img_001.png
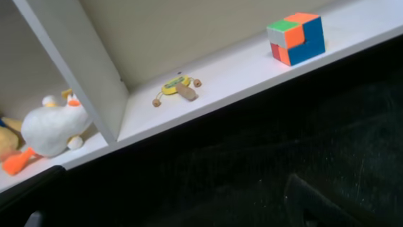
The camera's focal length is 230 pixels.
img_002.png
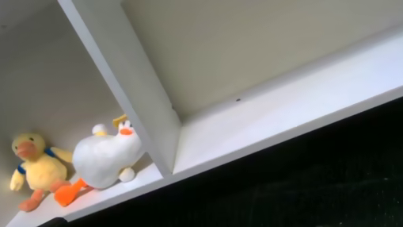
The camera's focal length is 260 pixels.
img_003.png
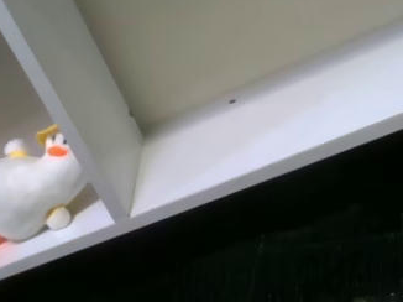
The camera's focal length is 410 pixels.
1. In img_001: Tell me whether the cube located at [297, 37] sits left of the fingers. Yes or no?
No
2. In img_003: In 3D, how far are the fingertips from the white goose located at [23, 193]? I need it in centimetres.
27.4 centimetres
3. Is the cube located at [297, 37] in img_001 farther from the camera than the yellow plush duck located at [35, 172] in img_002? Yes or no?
No
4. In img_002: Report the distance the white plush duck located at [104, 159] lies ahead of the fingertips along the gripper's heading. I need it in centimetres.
22.1 centimetres
